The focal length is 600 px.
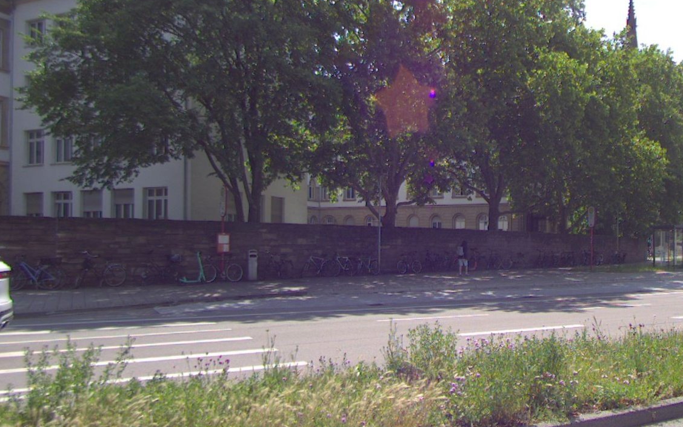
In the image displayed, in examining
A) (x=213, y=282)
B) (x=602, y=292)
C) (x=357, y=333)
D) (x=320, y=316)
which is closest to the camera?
(x=357, y=333)

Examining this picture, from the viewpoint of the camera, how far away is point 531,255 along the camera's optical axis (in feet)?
122

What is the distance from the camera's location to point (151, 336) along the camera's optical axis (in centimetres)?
986

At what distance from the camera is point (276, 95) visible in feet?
81.9

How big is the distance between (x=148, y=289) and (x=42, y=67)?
7867mm

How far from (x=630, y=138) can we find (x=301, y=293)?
76.7 ft

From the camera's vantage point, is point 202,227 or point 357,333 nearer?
point 357,333

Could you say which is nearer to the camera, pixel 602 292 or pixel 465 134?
pixel 602 292

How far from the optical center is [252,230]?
24.8 m

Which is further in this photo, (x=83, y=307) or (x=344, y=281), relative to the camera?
(x=344, y=281)

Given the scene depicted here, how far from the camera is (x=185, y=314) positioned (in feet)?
44.9

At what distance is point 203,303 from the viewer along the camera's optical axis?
16420 millimetres

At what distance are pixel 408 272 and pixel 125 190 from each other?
55.6 ft

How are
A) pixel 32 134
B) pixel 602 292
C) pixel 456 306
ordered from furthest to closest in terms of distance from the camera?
pixel 32 134 → pixel 602 292 → pixel 456 306

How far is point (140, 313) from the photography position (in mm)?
14081

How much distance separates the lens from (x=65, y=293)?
17435 mm

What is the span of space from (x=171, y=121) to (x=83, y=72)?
5.73 meters

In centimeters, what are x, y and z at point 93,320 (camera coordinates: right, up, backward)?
(-485, -206, -1266)

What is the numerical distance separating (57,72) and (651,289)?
21.2 metres

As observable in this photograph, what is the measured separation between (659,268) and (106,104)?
26412mm

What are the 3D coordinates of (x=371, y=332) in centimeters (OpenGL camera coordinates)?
(53, -194, -1011)

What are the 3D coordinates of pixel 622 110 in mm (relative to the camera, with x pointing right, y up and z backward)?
(15244, 5399, -30784)

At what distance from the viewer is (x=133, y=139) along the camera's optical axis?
1934 cm
